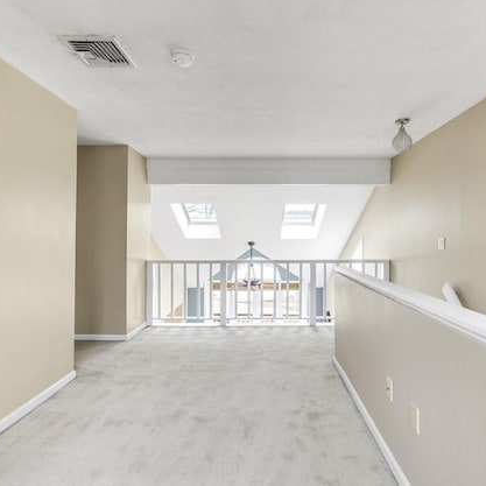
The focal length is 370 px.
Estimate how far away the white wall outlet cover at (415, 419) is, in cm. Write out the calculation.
Edge pixels: (415, 405), (415, 434)
True size ≈ 12.2 cm
Size in the image = 434 - 405 = 29 px
Depth = focal length × true size / size in the image = 370 × 12.2 / 29 = 155.7 cm
